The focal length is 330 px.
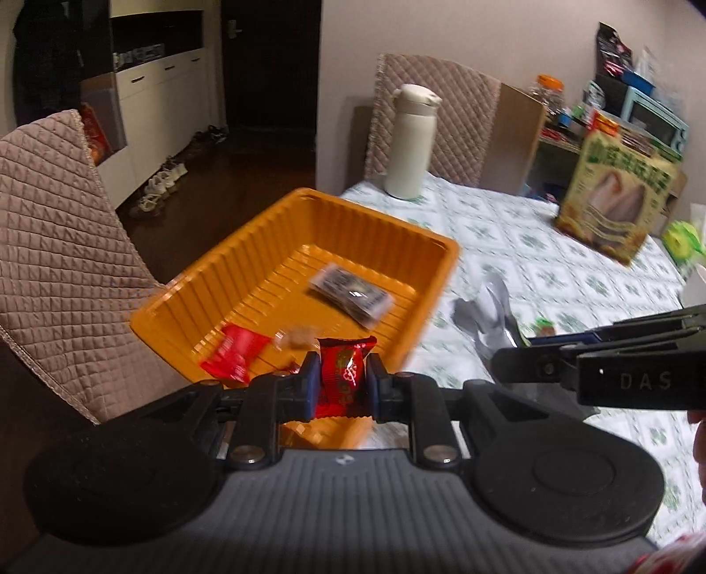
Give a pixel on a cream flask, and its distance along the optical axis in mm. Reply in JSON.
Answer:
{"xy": [411, 141], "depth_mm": 464}

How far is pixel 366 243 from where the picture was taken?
1.273 feet

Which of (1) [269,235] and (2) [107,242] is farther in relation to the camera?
(2) [107,242]

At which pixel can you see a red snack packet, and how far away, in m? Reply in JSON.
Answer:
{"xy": [342, 378], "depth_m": 0.132}

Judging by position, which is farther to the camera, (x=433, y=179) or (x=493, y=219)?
(x=433, y=179)

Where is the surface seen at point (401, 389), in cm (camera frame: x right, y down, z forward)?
(1.8, 3.6, 10.2)

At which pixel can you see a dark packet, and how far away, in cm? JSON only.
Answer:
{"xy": [351, 294], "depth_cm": 33.5}

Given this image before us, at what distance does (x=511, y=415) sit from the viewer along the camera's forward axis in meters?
0.08

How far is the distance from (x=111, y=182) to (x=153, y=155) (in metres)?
0.47

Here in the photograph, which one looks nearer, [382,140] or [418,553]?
[418,553]

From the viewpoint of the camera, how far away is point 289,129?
2.75 meters

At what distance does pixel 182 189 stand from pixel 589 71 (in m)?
2.44

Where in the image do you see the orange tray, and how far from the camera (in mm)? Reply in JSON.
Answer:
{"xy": [388, 221], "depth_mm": 366}

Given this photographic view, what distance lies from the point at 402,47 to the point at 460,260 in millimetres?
1054

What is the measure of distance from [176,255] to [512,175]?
60.69 inches

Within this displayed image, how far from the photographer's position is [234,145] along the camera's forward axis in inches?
100.92

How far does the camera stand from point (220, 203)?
1.86m

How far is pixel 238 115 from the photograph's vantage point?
271.1 cm

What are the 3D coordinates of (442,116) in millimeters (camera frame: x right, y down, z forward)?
(338, -564, 1005)

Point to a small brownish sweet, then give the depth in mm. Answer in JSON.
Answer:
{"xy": [298, 338], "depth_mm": 303}

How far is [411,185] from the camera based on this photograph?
0.52 m

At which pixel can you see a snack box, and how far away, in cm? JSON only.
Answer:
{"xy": [613, 203], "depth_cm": 41.0}

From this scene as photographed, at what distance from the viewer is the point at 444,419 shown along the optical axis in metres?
0.07
